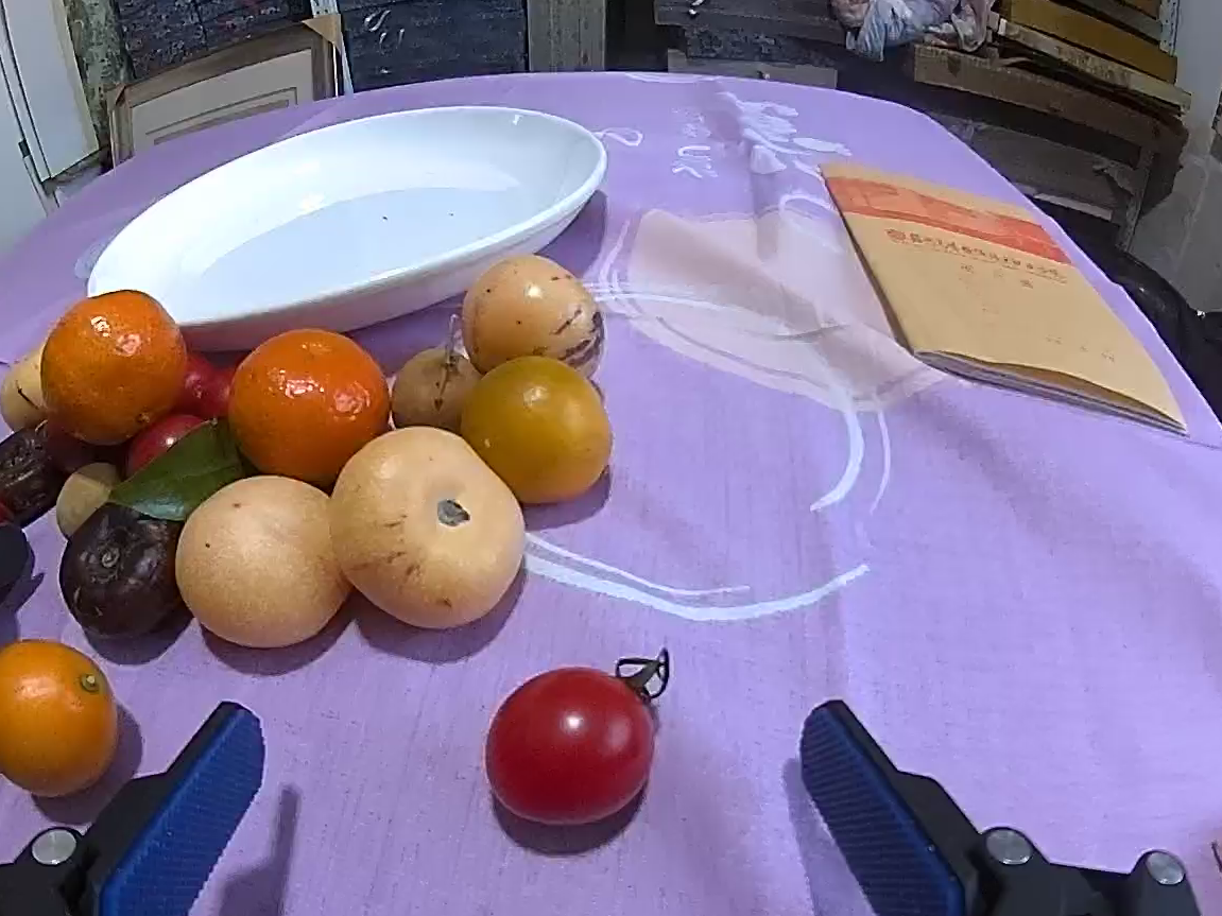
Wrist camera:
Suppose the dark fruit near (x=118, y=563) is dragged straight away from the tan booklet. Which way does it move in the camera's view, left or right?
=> Left.
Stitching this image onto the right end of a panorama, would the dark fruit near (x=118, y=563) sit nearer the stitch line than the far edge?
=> Yes.
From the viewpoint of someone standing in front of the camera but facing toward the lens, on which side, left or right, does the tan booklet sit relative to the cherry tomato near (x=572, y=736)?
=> Left.
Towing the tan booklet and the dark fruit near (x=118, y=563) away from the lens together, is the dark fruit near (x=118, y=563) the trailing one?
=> Yes.
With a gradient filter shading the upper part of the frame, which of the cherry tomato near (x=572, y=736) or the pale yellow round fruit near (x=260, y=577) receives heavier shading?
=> The pale yellow round fruit.
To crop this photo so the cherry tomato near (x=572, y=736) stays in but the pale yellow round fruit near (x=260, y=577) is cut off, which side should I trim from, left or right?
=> Left.
